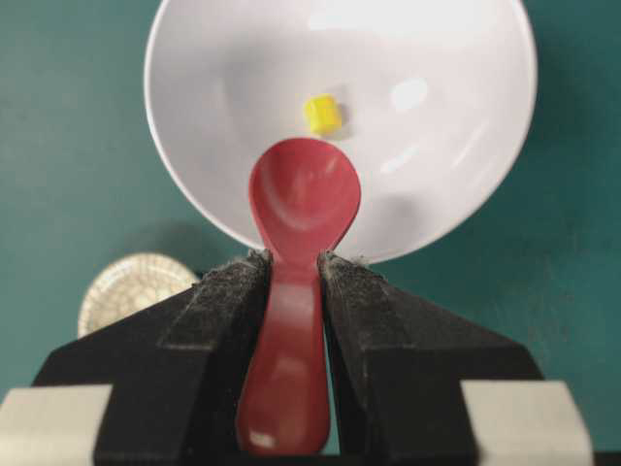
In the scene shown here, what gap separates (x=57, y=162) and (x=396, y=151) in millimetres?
171

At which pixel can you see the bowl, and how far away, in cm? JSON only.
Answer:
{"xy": [195, 146], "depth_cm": 26.6}

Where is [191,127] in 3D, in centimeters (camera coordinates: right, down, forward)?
(-4.9, -4.9, 26.8)

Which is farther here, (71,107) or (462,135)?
(71,107)

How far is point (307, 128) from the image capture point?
301 millimetres

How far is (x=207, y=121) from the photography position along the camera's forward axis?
277 mm

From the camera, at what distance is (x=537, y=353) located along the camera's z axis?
0.30 meters

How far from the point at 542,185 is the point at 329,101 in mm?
111

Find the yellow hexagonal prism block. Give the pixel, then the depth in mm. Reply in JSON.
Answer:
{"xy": [322, 114], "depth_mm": 290}

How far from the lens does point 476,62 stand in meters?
0.27

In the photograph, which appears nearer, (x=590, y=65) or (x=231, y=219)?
(x=231, y=219)

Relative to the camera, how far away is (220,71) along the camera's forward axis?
28.5 centimetres

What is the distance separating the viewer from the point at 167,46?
0.850ft

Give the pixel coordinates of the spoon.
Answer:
(292,321)

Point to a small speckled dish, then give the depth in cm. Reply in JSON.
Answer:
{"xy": [131, 285], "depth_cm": 29.0}

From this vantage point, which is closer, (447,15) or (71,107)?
(447,15)

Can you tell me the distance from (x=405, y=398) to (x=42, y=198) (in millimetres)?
286

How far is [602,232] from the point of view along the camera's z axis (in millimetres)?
300

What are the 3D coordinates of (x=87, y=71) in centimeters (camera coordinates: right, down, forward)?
(-11.3, -8.8, 32.6)

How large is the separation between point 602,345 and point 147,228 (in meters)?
0.23

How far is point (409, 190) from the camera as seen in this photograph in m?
0.27
